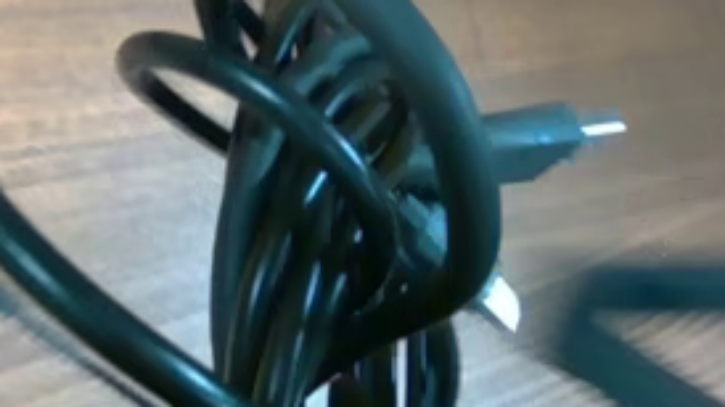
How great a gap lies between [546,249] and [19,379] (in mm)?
306

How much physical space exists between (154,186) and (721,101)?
0.493 meters

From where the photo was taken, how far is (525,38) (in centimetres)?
53.9

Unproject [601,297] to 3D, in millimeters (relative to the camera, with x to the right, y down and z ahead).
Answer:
(38, 15, 145)

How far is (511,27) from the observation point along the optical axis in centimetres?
53.3

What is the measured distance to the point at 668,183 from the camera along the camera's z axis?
0.604 meters

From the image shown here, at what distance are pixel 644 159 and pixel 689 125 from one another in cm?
7.3

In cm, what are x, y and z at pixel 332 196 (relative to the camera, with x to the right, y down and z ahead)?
(-0.4, -0.1, 9.6)

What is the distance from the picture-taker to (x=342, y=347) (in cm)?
9.6

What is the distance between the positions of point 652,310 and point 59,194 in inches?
9.59

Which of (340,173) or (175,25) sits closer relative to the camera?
(340,173)

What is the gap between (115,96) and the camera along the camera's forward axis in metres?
0.349

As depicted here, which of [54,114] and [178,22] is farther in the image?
[178,22]

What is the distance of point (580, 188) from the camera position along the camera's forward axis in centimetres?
54.0

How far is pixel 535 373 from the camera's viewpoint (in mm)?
479

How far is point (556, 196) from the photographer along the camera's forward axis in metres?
0.522

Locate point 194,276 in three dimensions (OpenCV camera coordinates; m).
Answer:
(-0.070, 0.030, 0.356)

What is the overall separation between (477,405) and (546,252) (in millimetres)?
105

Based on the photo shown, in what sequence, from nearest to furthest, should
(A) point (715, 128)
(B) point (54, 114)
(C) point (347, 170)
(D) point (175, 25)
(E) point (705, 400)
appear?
(C) point (347, 170) → (E) point (705, 400) → (B) point (54, 114) → (D) point (175, 25) → (A) point (715, 128)

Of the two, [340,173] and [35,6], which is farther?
[35,6]

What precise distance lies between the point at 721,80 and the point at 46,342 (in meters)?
0.566

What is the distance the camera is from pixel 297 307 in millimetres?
91

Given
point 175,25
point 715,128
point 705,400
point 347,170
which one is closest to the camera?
point 347,170
